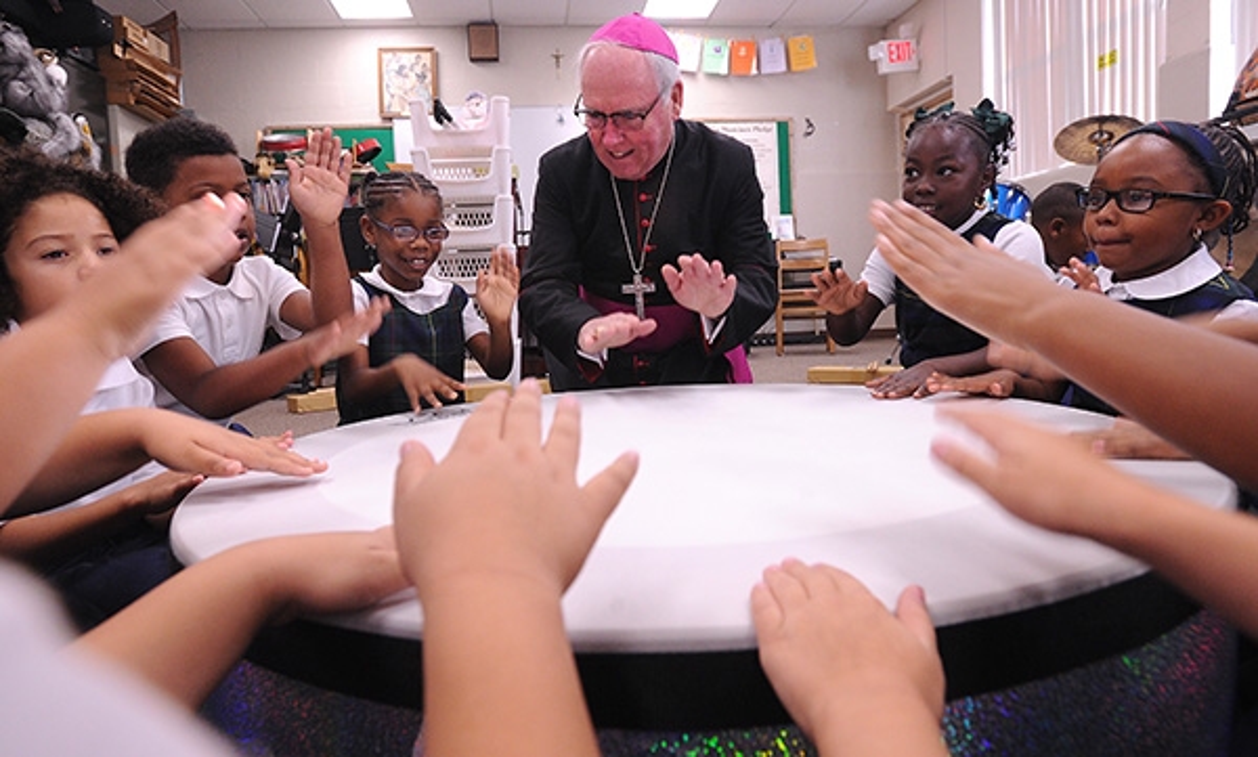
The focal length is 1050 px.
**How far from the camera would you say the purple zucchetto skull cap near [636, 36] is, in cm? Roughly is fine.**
Roughly 175cm.

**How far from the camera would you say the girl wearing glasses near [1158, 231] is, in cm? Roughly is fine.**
Roughly 150cm.

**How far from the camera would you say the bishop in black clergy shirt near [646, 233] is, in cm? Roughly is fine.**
Roughly 185cm.

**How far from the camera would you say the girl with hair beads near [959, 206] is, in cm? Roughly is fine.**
Roughly 188cm.

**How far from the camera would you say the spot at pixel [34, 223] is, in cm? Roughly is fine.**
Roughly 127cm.

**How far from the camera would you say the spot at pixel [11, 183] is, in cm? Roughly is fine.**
Roughly 130cm.

